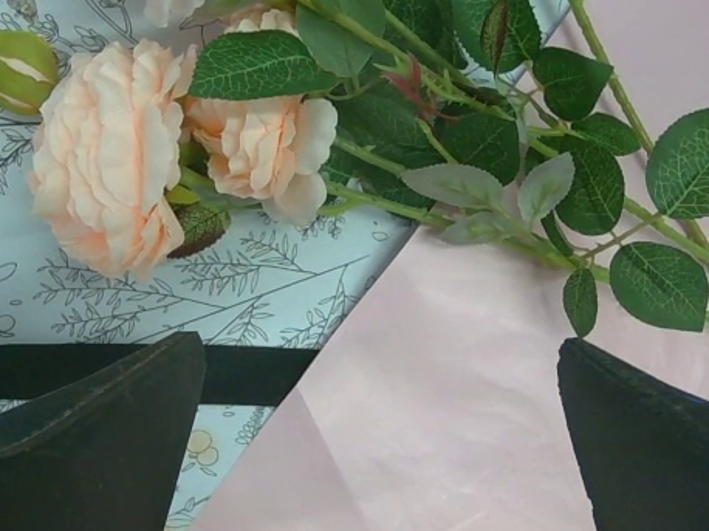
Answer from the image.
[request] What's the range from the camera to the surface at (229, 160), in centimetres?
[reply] 20.3
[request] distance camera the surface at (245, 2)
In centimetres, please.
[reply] 19.7
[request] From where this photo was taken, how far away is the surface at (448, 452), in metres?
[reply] 0.278
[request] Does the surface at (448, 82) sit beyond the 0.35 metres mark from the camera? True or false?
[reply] False
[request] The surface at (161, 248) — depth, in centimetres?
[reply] 19.4
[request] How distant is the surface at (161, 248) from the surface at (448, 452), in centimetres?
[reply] 16.2
